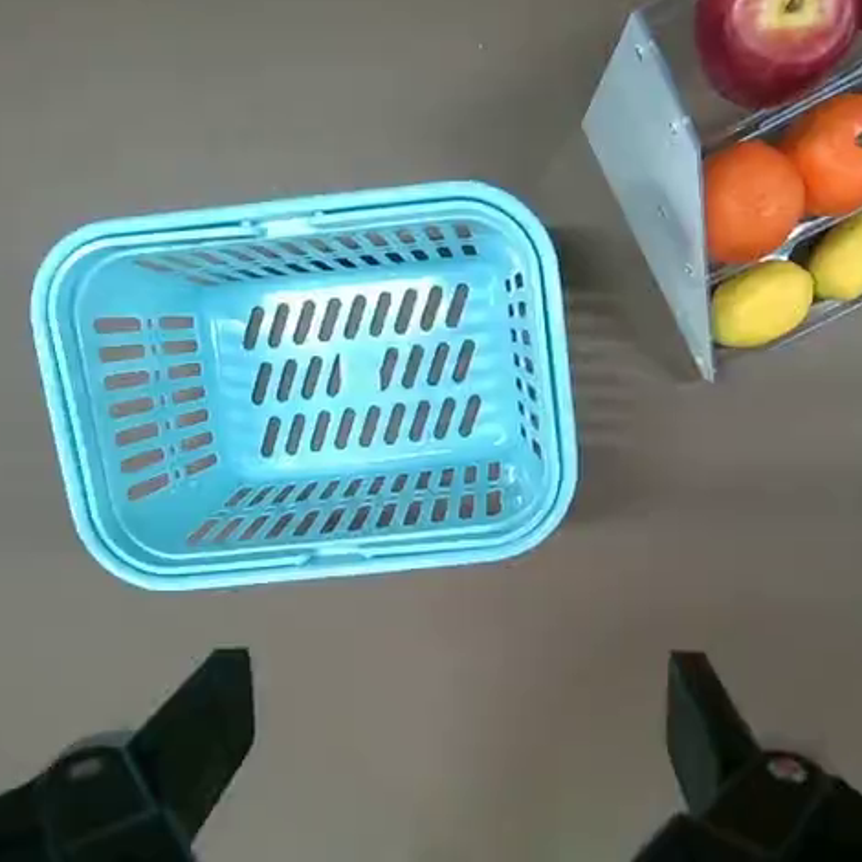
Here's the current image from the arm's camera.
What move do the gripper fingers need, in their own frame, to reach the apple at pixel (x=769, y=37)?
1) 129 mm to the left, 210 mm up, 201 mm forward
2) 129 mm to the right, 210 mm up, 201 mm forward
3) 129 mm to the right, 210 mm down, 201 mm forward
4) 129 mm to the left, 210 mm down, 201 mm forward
2)
